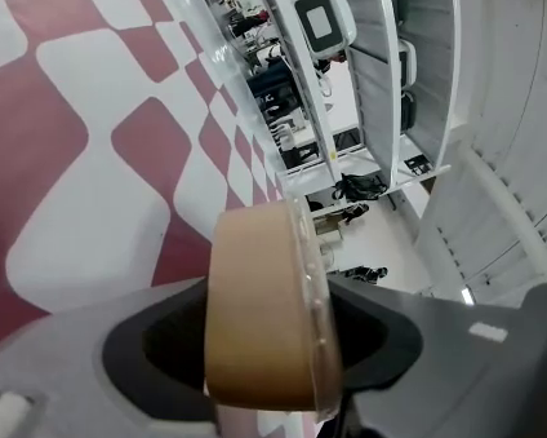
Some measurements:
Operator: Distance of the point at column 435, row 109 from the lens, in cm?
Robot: 112
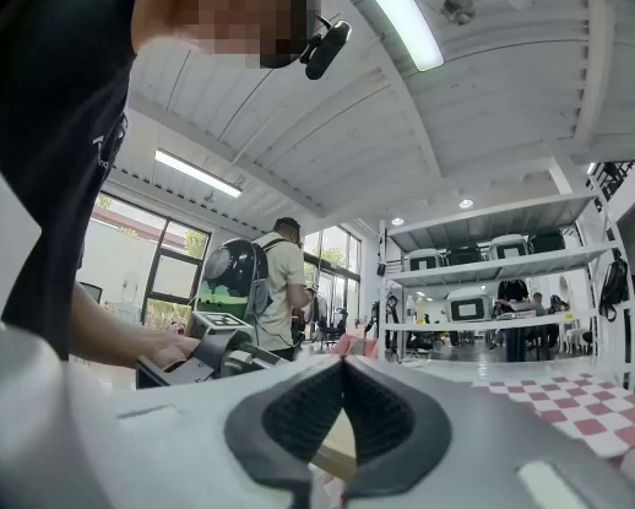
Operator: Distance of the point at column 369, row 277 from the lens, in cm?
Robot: 552
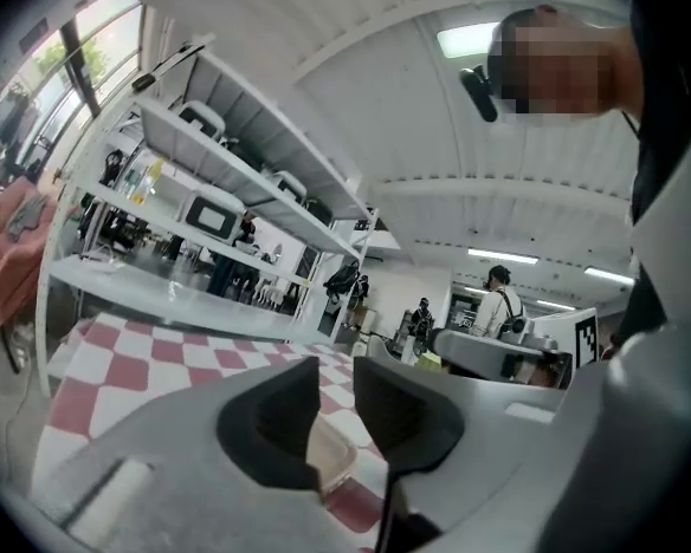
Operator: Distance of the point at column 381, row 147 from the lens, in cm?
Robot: 223
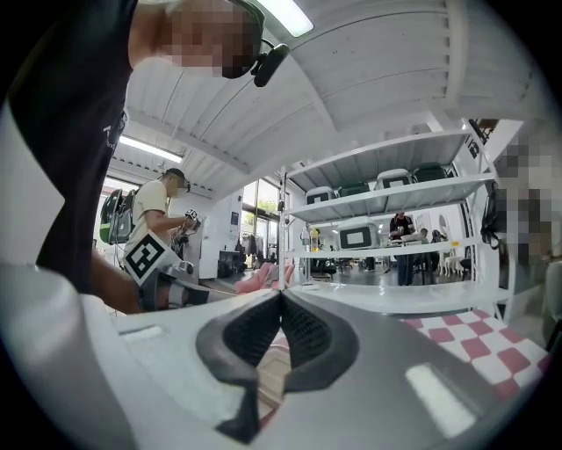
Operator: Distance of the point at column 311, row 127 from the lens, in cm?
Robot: 202
